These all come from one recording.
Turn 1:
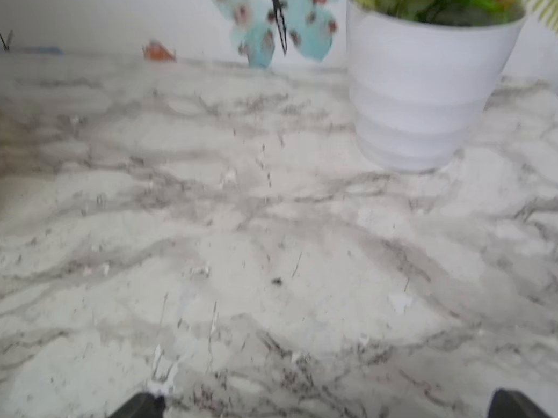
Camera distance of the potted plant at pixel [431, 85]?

24.6 centimeters

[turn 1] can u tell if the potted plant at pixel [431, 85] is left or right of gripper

Right

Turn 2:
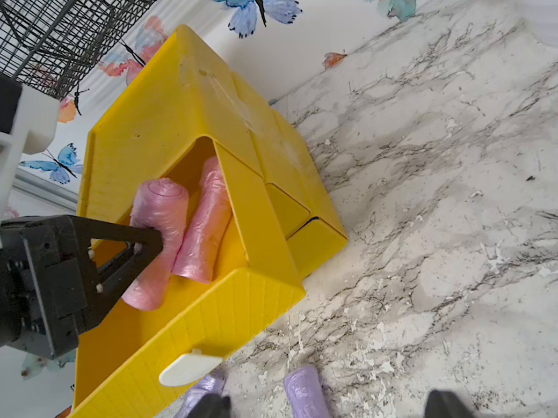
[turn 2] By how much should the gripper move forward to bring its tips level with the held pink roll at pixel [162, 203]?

17.6 centimeters

